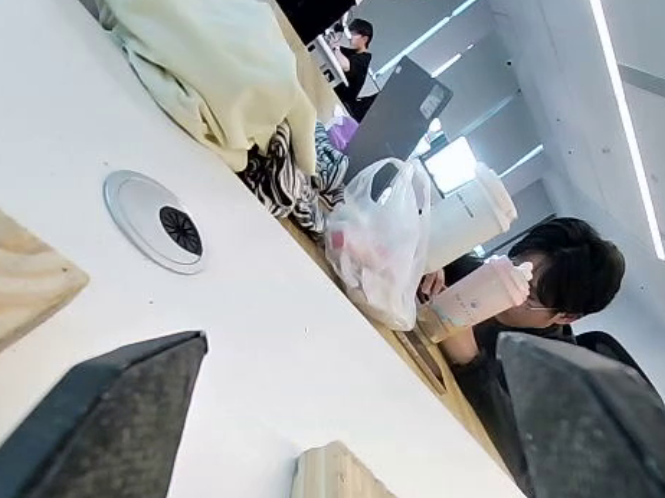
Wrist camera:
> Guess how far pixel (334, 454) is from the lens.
20.0 centimeters.
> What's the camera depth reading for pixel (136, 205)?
23.1 centimeters.
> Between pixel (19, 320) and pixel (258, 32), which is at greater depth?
Pixel (258, 32).
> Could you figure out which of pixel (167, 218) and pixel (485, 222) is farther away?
Pixel (485, 222).
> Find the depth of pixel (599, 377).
6.4 centimeters.
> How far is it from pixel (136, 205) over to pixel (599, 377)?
22.3 centimeters.
